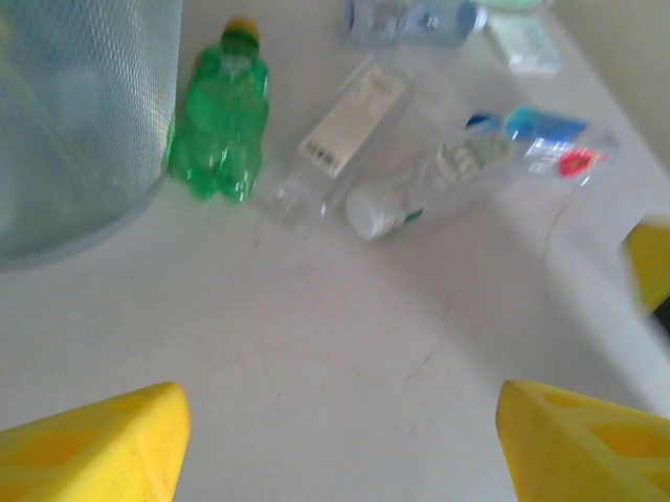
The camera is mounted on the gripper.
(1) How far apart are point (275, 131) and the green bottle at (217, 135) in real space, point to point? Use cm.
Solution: 9.4 centimetres
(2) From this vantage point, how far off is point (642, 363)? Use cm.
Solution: 38.0 centimetres
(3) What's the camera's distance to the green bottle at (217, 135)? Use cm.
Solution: 27.0 centimetres
